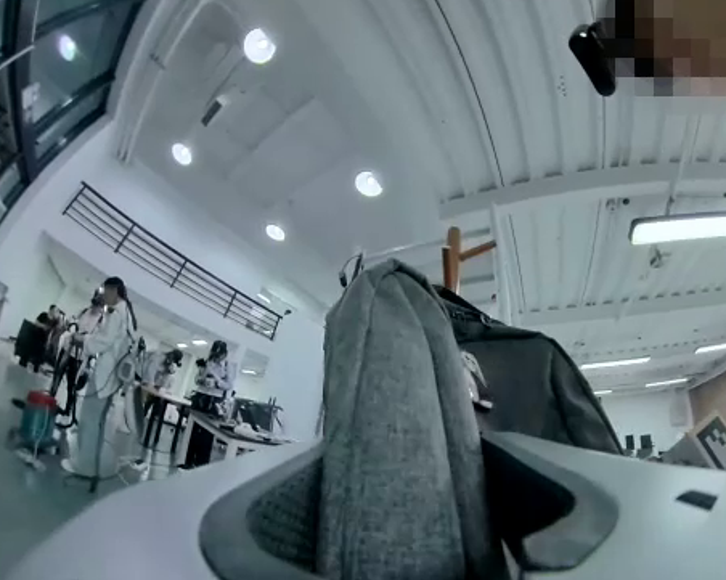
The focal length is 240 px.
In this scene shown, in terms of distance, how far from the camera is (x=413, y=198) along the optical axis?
69.85 inches

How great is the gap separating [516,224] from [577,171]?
0.602 metres

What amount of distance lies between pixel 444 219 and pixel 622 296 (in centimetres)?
225.3

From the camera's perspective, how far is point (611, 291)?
68.90 inches

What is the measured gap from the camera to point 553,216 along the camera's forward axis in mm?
1452

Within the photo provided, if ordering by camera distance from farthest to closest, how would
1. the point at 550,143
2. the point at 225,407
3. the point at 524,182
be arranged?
the point at 225,407 → the point at 524,182 → the point at 550,143

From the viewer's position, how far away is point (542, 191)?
1247 millimetres

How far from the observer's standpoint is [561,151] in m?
1.093

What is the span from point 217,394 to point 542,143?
134.40 inches

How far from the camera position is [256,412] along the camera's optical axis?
164.21 inches

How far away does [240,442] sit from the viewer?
1.318m

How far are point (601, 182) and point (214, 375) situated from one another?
3.664 m

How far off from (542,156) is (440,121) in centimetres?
66.1

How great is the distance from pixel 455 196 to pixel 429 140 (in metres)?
0.457

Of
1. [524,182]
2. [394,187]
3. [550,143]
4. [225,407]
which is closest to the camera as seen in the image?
[550,143]

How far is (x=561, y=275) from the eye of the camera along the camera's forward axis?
6.154ft

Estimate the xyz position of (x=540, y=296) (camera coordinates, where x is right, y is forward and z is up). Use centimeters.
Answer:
(193.5, 222.9, -2.4)

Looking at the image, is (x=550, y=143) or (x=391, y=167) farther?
(x=391, y=167)

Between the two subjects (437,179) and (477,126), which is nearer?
(477,126)

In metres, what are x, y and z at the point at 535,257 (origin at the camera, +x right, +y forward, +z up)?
(1.524, 1.840, 0.334)

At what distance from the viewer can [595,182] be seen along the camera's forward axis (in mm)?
1037

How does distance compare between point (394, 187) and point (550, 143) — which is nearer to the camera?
point (550, 143)

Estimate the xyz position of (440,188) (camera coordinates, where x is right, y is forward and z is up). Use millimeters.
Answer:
(528, 1625, 734)
